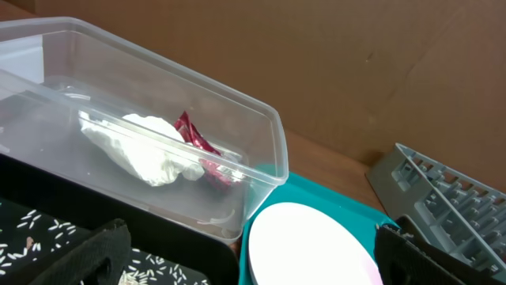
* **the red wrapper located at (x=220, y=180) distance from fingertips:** 157 millimeters
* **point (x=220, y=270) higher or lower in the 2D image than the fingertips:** lower
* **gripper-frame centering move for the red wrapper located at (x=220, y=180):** left 32 millimeters; down 70 millimeters
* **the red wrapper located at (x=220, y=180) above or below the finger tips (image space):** above
